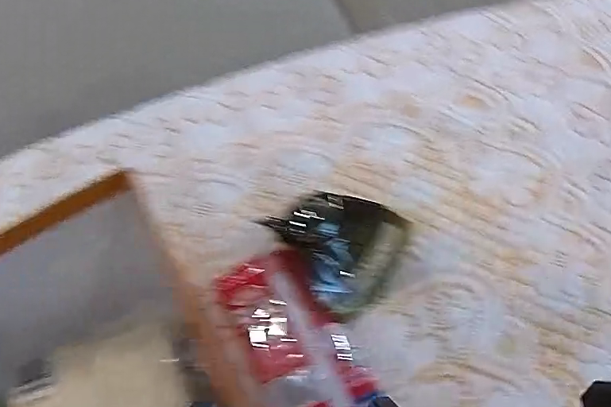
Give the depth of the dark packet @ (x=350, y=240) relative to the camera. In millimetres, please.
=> About 351 millimetres
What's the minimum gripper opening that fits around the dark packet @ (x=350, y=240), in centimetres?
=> About 5.9 centimetres
